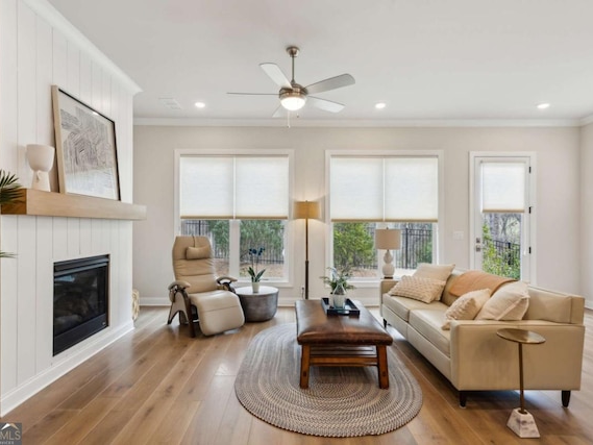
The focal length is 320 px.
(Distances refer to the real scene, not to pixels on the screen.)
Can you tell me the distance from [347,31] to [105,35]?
7.04ft

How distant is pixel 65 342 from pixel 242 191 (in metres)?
2.99

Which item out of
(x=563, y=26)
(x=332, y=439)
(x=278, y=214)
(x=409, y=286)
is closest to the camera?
(x=332, y=439)

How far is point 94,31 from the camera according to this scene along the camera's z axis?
2.77 m

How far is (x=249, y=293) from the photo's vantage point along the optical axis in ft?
14.2

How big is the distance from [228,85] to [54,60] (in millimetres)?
1727

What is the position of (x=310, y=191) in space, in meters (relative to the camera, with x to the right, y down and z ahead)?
(0.21, -0.49, 5.10)

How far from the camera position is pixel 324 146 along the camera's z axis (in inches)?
202

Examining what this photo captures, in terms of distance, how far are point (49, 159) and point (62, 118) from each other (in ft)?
1.88

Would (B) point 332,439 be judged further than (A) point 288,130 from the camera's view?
No

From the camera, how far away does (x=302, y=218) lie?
15.6ft

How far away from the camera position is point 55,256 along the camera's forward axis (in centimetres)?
264

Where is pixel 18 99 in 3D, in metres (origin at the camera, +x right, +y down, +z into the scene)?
(-2.03, -0.90, 2.30)

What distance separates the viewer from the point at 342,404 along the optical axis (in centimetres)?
230

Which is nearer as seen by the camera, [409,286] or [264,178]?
[409,286]

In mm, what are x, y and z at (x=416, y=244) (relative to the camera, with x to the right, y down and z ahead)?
(1922, 352, 5225)

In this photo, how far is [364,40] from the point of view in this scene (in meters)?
2.92

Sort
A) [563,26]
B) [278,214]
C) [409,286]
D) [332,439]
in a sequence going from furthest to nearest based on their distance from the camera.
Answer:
1. [278,214]
2. [409,286]
3. [563,26]
4. [332,439]

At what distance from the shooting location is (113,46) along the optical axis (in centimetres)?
300

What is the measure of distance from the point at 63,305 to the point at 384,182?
4371mm

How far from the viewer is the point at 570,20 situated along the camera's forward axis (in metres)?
2.66

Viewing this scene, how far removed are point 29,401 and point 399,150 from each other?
519 cm

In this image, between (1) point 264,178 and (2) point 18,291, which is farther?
(1) point 264,178
